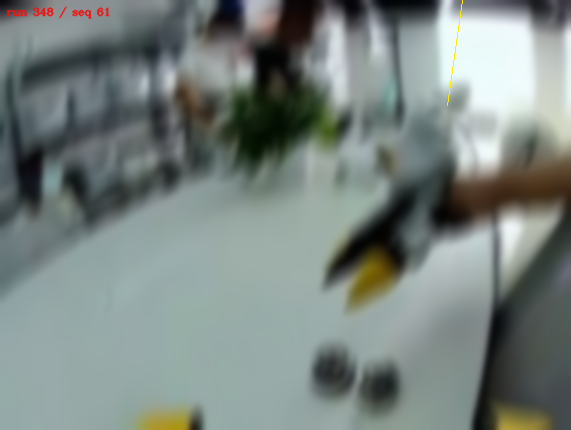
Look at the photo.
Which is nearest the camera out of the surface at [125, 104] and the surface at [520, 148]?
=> surface at [520, 148]
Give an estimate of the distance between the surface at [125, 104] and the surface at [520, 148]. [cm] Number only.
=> 234.7
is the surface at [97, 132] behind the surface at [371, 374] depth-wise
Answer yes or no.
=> Yes
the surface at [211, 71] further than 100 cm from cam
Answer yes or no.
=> Yes
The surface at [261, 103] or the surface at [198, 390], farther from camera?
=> surface at [261, 103]
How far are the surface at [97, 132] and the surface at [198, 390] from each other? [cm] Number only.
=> 282.5
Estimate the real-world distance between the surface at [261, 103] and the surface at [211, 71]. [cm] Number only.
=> 94.8
